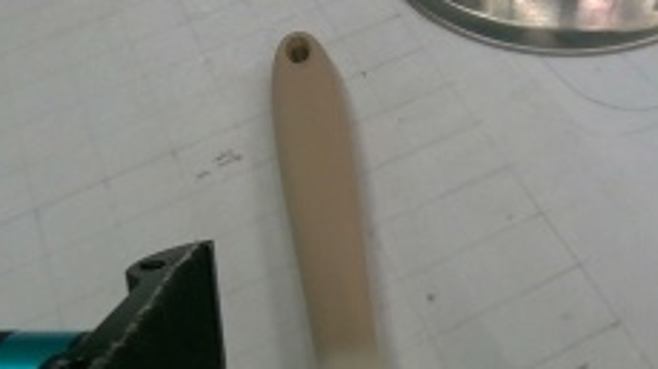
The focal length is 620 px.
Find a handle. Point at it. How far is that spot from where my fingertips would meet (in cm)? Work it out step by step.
Where the fingertips would meet: pixel (435, 301), depth ~ 11.2 cm
Handle: pixel (330, 224), depth ~ 18.2 cm
Ahead = object depth - fingertip depth = 18.2 - 11.2 = 7.0 cm
Right of the fingertips ~ -2.5 cm
Down from the fingertips ~ -1.7 cm
Distance = sqrt(ahead**2 + right**2 + down**2) = sqrt(7.0**2 + (-2.5)**2 + (-1.7)**2) = 7.6 cm
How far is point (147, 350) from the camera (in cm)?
7.6
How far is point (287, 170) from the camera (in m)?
0.193
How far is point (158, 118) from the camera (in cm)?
21.4
